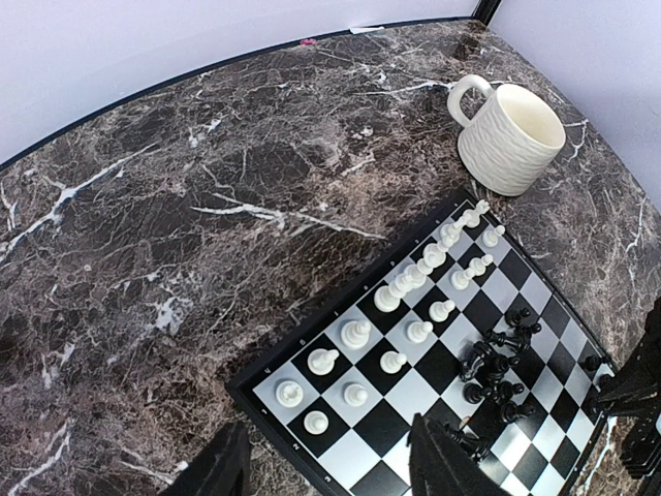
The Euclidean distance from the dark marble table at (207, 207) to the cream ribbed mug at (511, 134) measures 288mm.
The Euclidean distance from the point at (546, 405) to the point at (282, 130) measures 360mm.
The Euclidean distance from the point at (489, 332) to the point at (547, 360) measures 77mm.
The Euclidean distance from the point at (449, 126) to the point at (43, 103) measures 468mm.
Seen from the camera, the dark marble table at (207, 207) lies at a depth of 292mm.
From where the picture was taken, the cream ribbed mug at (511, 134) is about 291mm away.
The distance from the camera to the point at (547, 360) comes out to 264mm.
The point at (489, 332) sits 258mm from the camera.
